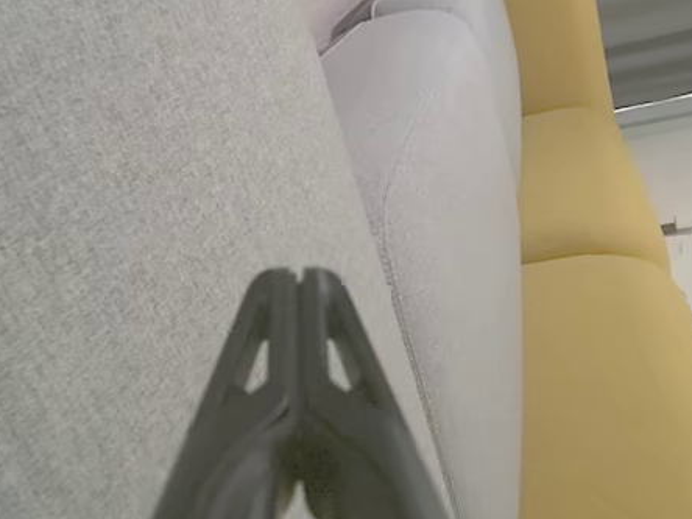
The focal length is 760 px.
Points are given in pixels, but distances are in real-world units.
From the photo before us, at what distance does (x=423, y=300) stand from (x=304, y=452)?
612 millimetres

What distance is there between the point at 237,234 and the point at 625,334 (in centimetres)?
130.3

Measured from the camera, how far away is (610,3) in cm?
345.2

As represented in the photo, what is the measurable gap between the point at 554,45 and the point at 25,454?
2812 mm

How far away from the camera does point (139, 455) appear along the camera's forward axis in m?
0.184

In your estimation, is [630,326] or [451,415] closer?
[451,415]

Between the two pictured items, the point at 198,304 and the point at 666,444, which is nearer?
the point at 198,304

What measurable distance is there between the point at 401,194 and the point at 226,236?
0.483m

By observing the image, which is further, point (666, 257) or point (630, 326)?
point (666, 257)

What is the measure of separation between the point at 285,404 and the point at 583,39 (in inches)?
113.38

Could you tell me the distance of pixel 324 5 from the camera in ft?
5.829

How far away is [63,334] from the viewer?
0.542 feet

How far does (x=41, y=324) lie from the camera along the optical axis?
15.9cm

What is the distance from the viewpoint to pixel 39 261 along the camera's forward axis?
0.161 meters

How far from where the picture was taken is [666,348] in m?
1.367

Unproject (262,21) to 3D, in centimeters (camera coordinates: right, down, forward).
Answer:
(-3.4, -9.8, 30.8)

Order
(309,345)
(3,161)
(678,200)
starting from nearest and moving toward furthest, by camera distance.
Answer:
(309,345) → (3,161) → (678,200)

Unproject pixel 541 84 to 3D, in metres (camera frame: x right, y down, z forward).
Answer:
(0.699, -0.626, 2.769)

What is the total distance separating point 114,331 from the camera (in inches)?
7.14

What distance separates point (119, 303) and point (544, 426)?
113.9 cm

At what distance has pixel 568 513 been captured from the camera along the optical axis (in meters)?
1.057

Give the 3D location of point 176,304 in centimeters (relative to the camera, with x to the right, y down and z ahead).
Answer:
(-4.7, 1.3, 20.8)

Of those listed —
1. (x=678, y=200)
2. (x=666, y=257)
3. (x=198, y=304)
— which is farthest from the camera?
(x=678, y=200)
